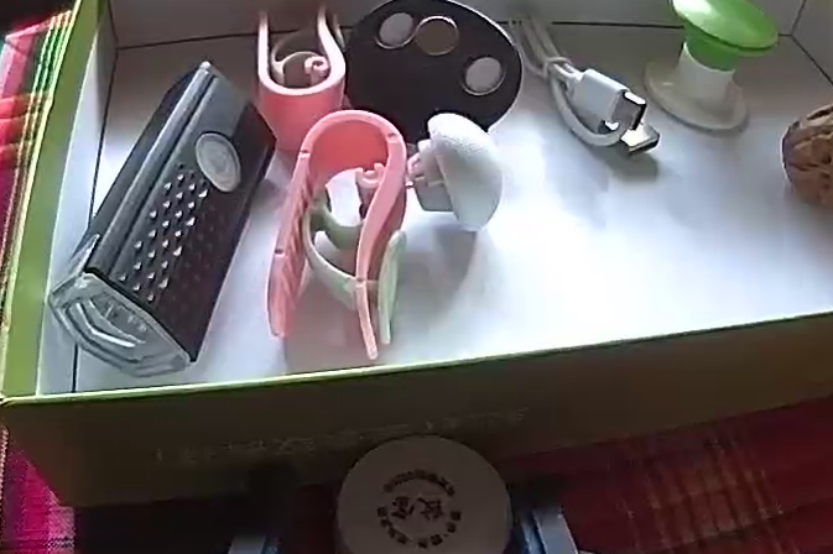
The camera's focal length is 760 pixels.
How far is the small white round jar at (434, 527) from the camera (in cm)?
11.0
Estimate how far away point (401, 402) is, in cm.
10.9
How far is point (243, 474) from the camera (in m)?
0.118
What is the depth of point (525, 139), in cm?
19.1
